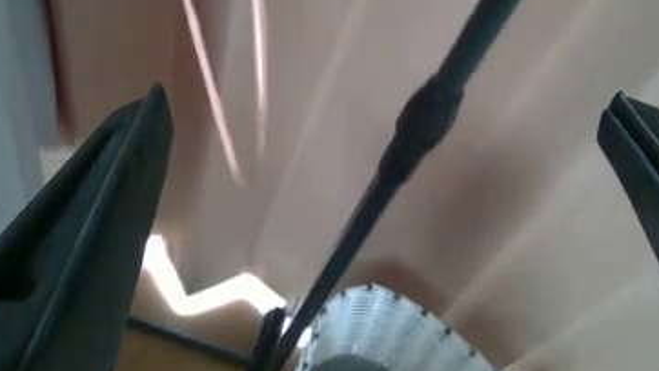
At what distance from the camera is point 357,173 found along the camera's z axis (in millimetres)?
801

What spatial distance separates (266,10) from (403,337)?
44.9cm

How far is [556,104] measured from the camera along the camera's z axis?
2.105 feet

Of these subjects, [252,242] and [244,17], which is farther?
[252,242]

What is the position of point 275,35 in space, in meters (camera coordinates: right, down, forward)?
(-0.058, -0.164, 0.641)

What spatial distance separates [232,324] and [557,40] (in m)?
0.763

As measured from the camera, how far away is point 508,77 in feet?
2.046

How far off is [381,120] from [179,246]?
1.873 feet

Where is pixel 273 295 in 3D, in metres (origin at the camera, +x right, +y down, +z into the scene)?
(-0.103, 0.207, 1.149)

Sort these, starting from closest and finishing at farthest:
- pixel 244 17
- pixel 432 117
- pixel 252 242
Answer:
pixel 432 117
pixel 244 17
pixel 252 242

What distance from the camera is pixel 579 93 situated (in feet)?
2.028

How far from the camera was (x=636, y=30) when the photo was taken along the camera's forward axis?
1.785ft

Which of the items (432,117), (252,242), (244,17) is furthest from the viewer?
(252,242)

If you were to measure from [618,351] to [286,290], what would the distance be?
57.6cm

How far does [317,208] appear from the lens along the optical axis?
91.0 cm

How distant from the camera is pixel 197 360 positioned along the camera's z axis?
41.16 inches

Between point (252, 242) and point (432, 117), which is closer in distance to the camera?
point (432, 117)

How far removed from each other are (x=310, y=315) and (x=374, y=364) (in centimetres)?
17.8

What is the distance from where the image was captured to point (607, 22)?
54.2 cm

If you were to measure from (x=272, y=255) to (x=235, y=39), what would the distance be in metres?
0.494

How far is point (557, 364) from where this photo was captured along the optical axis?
105.1cm

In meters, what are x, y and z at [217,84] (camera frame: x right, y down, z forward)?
(-0.139, -0.127, 0.743)

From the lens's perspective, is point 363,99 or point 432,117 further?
point 363,99
